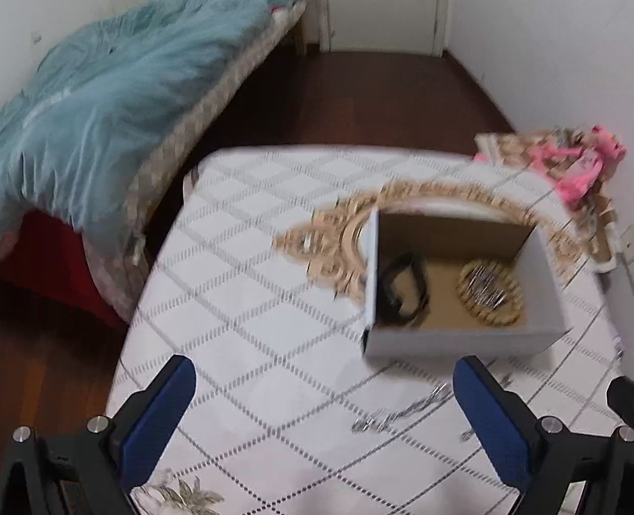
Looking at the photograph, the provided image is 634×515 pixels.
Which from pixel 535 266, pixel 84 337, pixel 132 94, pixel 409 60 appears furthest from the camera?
pixel 409 60

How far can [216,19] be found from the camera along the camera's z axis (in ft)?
2.554

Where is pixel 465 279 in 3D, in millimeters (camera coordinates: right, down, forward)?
(157, 22, 308)

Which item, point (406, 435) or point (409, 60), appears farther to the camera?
point (409, 60)

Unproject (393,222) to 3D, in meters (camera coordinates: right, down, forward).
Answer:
(0.073, -0.034, 0.294)

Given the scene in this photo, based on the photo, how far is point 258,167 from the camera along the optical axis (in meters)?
0.449

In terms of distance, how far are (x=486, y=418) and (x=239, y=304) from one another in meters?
0.273

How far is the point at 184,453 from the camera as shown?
0.226 metres

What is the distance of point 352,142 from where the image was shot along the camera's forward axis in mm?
1228

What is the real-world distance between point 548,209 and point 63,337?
1.282 metres

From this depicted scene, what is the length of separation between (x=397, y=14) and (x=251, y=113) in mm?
1392

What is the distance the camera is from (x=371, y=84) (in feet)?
5.191

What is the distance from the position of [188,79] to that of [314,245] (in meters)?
0.487

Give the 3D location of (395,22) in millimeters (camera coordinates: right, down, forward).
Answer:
(560, -1716, 1776)

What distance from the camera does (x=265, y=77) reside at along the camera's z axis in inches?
68.78

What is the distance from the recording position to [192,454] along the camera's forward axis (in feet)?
0.741

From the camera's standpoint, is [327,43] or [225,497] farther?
[327,43]

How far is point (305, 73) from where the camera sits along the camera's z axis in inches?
68.75

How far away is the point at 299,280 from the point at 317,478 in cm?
19.6

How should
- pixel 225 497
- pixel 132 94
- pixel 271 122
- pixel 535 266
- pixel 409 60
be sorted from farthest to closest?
pixel 409 60, pixel 271 122, pixel 132 94, pixel 535 266, pixel 225 497

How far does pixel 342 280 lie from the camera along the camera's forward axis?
12.82 inches

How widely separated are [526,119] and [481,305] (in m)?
1.216

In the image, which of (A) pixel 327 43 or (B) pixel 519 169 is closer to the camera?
(B) pixel 519 169
